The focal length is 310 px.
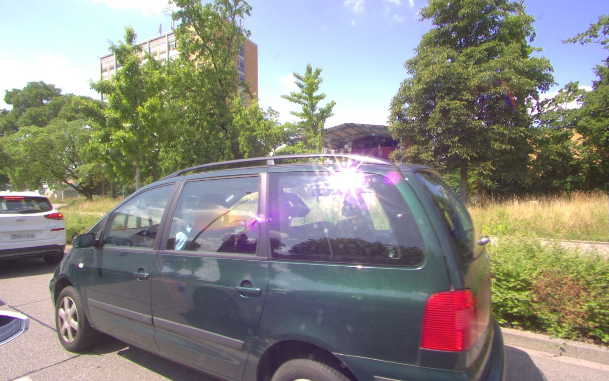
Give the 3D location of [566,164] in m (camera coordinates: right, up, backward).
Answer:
(14.80, 1.73, -17.64)

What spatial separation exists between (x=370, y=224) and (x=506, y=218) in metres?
8.14

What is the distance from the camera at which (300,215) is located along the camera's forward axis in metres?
1.96

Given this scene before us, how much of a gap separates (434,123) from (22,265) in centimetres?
1426

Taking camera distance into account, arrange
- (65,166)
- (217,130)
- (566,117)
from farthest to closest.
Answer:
(65,166) → (217,130) → (566,117)

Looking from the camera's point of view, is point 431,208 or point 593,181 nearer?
point 431,208

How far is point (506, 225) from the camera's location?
29.8ft

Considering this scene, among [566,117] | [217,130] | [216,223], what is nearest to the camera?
[216,223]

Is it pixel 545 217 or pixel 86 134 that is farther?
pixel 86 134

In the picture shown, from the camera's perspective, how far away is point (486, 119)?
14950 millimetres

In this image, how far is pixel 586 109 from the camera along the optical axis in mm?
15538

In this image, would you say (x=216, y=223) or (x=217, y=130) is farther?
(x=217, y=130)

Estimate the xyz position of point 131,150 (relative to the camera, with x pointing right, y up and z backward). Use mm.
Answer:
(-4543, 1146, -8178)

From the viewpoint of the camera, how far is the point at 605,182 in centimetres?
1849

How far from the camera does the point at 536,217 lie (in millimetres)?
10152

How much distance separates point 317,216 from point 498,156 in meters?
14.7

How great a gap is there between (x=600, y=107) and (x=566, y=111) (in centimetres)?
306

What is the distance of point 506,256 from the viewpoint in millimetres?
4080

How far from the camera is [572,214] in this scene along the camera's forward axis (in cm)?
1068

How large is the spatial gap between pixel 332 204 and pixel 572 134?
22331 millimetres

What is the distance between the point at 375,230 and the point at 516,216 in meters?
10.3

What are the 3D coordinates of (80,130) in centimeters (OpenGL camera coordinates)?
(-2045, 577, -2841)

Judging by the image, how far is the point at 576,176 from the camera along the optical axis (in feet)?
57.9
